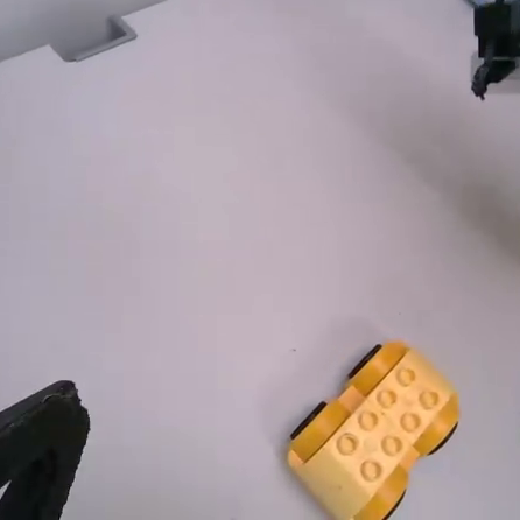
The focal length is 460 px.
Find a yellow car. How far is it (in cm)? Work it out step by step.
Pixel: (355, 449)
Edges: (317, 499), (438, 372)
Size in the image = √((438 - 317)² + (499 - 372)²) = 175 px
Real size ≈ 8.9 cm
Distance from the camera = focal length × real size / size in the image = 460 × 8.9 / 175 = 23.4 cm
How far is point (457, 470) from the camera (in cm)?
25.9
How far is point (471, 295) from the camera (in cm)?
31.7
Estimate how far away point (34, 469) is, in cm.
8.1
